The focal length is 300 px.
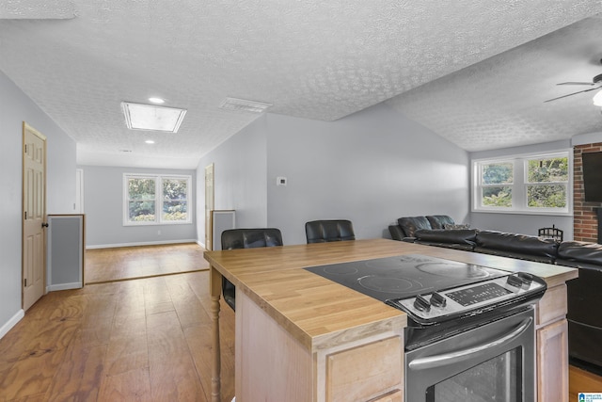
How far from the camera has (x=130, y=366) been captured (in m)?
2.08

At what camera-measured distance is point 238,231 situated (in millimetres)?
2268

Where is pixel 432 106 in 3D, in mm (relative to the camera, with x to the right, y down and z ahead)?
(2261, -1620, 5164)

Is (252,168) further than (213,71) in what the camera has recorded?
Yes

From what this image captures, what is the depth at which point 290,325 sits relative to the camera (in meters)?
0.79

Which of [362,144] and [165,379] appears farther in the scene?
[362,144]

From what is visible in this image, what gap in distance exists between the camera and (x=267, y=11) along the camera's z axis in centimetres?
183

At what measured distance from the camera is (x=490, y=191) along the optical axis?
6.41 m

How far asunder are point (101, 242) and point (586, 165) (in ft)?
32.9

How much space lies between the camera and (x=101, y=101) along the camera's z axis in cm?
342

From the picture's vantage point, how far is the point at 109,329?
267 centimetres

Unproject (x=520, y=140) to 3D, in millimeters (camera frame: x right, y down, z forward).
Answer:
(4116, -1128, 5617)

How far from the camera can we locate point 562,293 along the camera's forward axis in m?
1.38

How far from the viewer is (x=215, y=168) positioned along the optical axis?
20.7 ft

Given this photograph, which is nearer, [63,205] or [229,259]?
[229,259]

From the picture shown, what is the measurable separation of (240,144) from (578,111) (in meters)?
5.08

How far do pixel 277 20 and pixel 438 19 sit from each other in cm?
103

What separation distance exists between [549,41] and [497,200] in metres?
3.83

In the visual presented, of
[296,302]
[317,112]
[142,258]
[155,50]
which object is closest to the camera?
[296,302]

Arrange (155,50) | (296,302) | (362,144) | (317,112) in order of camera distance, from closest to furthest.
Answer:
(296,302)
(155,50)
(317,112)
(362,144)

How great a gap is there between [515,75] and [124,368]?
518cm

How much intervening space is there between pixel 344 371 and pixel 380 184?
15.1 feet

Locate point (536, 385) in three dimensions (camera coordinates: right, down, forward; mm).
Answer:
(1003, 784, 1275)
